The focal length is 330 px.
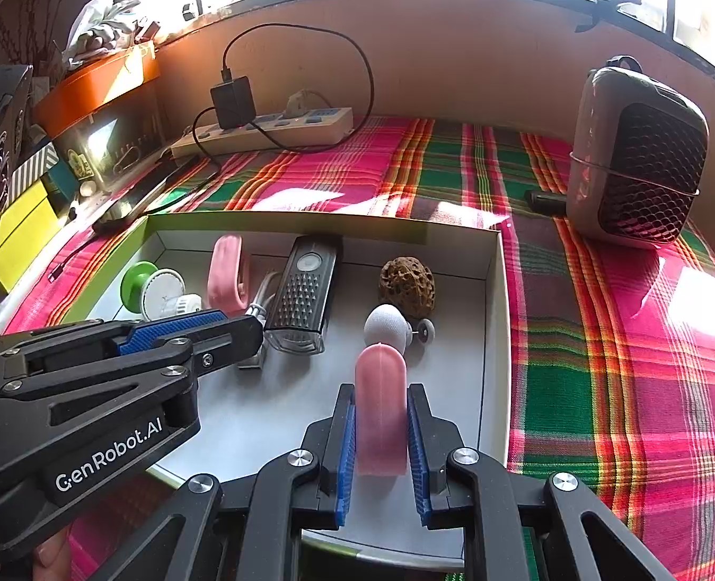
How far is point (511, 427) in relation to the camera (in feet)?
0.390

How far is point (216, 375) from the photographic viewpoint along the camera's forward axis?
0.150 m

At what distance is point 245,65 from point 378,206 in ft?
1.264

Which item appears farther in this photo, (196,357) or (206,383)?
(206,383)

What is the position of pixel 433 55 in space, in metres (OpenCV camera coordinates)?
(0.091, -0.306, 0.333)

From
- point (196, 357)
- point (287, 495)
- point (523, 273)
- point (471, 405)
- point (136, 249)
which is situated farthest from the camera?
point (136, 249)

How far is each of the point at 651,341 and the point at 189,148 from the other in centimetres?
52.4

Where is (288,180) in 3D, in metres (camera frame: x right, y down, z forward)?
(-0.065, -0.102, 0.286)

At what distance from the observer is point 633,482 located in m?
0.086

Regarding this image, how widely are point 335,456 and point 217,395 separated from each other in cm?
9.2

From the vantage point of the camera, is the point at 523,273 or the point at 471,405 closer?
the point at 471,405

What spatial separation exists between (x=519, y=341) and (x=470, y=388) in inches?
1.58

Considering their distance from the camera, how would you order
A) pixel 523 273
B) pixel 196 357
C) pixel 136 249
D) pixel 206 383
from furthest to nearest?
1. pixel 136 249
2. pixel 523 273
3. pixel 206 383
4. pixel 196 357

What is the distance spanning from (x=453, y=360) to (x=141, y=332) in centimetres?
13.9

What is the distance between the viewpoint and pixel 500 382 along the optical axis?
107 mm

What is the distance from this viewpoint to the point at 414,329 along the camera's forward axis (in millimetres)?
152

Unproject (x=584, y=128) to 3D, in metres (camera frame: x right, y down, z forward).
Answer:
(0.147, -0.111, 0.157)

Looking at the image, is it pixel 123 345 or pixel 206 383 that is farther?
pixel 206 383

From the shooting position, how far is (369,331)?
13.7 cm

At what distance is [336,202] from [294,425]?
0.173 meters

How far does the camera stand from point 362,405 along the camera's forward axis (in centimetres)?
10.5

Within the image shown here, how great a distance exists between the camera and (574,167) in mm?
180

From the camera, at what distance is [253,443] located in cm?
12.5
